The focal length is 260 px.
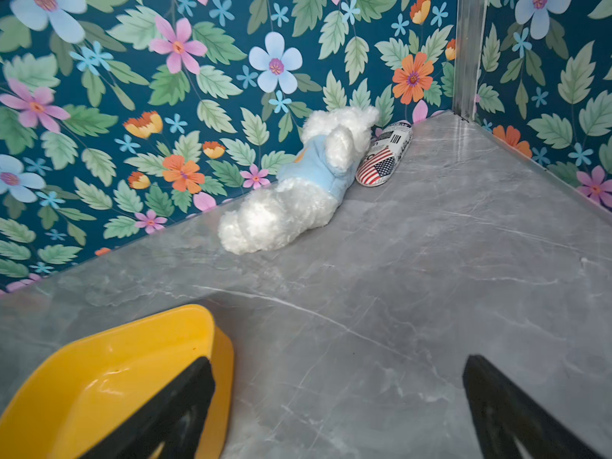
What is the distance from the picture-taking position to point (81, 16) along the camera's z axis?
14.96 inches

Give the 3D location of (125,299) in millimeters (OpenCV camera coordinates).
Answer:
(-306, 111, 476)

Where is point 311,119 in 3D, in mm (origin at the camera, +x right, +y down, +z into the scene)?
(10, -163, 406)

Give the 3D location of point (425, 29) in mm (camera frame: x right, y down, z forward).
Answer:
(215, -335, 434)

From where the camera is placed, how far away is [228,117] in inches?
18.98

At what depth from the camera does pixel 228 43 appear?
1.367ft

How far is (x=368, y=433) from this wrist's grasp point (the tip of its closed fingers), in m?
0.192

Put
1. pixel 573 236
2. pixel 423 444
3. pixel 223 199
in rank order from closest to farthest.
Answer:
pixel 423 444 < pixel 573 236 < pixel 223 199

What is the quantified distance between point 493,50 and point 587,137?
0.671 feet

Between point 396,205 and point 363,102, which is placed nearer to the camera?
point 396,205

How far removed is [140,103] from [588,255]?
65.2 cm

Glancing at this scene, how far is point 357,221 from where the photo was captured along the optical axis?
396 millimetres

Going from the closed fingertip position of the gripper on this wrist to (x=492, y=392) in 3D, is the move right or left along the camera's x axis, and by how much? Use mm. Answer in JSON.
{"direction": "right", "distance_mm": 43}

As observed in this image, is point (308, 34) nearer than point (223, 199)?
Yes

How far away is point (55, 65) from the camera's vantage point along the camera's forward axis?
410 millimetres

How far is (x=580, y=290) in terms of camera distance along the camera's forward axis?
0.233 meters

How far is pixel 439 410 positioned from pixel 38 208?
721 millimetres

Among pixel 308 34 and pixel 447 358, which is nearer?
pixel 447 358

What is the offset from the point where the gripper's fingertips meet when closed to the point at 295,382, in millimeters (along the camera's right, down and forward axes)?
(-20, 106, 189)

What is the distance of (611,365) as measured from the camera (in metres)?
0.194

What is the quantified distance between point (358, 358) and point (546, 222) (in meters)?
0.275

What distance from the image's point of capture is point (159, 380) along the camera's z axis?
1.139 feet

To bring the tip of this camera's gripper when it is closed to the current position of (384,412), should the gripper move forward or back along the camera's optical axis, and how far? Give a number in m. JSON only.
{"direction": "forward", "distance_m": 0.142}

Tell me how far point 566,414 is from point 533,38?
434 millimetres

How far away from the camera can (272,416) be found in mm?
274

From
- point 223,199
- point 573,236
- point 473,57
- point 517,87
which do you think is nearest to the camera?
point 573,236

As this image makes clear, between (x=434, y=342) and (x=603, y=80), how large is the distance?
34.5 centimetres
